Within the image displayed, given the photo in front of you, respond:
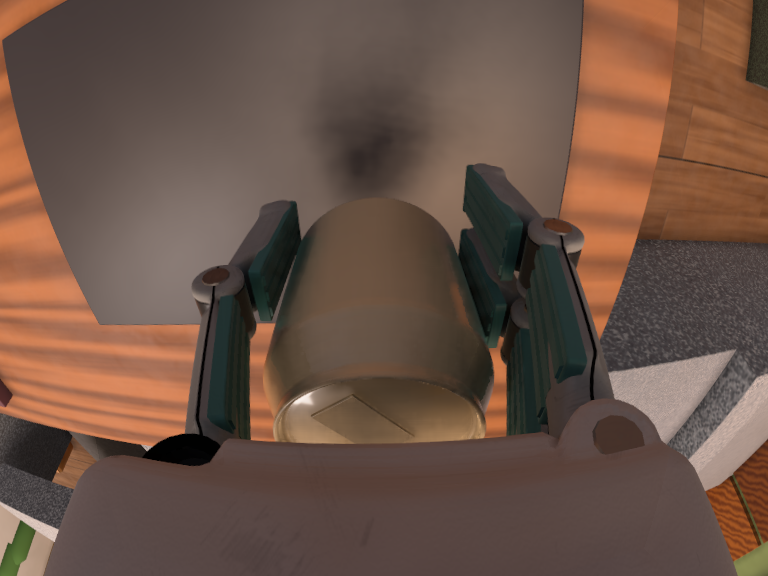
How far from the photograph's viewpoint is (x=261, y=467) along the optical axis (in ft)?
0.13

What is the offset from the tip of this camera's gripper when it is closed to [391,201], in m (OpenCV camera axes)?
(0.004, -0.015, 0.004)

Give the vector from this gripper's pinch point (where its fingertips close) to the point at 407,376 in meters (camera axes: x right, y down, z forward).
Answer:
(0.006, 0.034, -0.052)

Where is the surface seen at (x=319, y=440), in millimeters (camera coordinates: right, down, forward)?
(-17, 41, 96)

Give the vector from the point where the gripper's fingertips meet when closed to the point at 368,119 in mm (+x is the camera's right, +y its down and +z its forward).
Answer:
(-7, -76, 67)

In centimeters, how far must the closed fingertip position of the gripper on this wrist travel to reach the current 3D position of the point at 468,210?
3.2

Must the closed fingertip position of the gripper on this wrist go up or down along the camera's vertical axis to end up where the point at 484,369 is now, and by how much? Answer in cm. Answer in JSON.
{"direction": "down", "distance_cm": 3.7}

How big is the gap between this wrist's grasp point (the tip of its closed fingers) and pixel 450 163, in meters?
0.11

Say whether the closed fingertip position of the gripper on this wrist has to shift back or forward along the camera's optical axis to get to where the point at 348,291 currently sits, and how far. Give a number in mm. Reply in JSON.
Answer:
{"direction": "back", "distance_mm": 38}

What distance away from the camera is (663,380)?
0.50 m

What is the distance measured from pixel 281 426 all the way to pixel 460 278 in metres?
0.07

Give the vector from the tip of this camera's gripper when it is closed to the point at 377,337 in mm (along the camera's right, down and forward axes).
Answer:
(0, 27, -47)

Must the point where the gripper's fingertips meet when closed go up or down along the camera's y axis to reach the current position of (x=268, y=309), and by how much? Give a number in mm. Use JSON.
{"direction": "down", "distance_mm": 22}

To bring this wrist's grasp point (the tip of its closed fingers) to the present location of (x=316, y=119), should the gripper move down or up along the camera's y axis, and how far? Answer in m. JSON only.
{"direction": "up", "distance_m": 0.077}

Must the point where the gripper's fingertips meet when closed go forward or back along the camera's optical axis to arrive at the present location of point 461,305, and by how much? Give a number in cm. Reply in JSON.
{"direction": "back", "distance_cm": 3.0}

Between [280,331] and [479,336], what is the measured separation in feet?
0.17

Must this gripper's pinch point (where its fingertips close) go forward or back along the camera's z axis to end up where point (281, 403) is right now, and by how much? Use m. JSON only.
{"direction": "back", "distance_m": 0.044}

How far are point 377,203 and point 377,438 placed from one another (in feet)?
0.26

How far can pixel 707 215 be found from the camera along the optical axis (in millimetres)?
730

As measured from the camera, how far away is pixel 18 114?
0.17 meters
